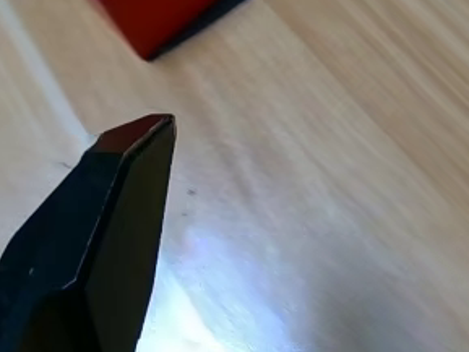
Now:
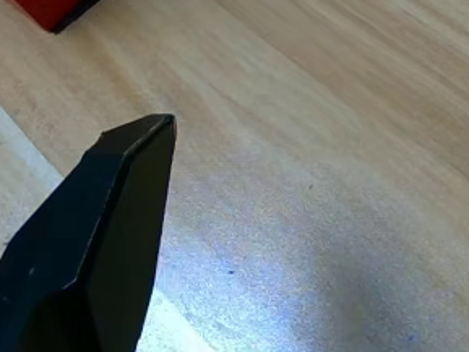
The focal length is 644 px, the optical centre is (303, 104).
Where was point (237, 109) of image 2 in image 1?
[328, 180]
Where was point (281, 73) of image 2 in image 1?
[378, 150]
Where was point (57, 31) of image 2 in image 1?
[150, 59]
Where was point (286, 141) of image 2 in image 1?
[375, 225]
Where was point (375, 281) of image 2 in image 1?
out of view
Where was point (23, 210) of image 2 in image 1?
hidden
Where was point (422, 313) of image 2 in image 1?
out of view
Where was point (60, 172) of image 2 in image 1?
hidden
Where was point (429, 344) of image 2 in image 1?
out of view
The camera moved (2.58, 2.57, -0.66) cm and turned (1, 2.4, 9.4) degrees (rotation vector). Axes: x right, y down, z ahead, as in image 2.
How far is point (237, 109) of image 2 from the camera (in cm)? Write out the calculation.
Match in image 1: (328, 180)
Lens distortion: small
With the camera's turn undone = (328, 180) rotated by (-1, -2.4, -9.4) degrees = (314, 188)
Shift in y = 188 − 109 = 79 px
Pixels from centre = 188 − 104 = 84 px
Depth = (focal length × move down − pixels from centre × move ahead) ÷ shift = (644 × 2.57 − 84 × (-0.66)) ÷ 79 = (1655.08 − (-55.44)) ÷ 79 = 1710.52 ÷ 79 = 21.7 cm
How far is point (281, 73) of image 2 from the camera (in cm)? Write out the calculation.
Match in image 1: (378, 150)
Lens distortion: small
With the camera's turn undone = (378, 150) rotated by (-1, -2.4, -9.4) degrees = (358, 150)
Shift in x = 358 − 281 = 77 px
Pixels from centre = 358 − 303 = 55 px
Depth = (focal length × move right − pixels from centre × move ahead) ÷ shift = (644 × 2.58 − 55 × (-0.66)) ÷ 77 = (1661.52 − (-36.3)) ÷ 77 = 1697.82 ÷ 77 = 22.0 cm
